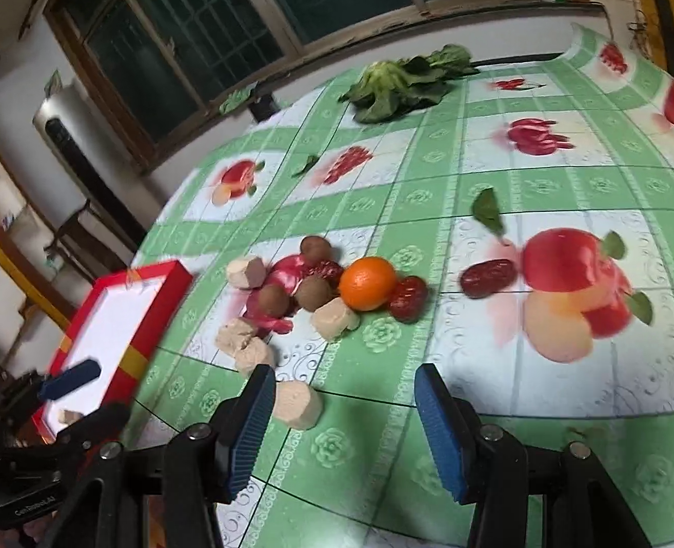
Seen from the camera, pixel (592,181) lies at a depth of 17 centimetres.
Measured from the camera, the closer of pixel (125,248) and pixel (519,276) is pixel (519,276).
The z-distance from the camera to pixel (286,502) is 12 centimetres.
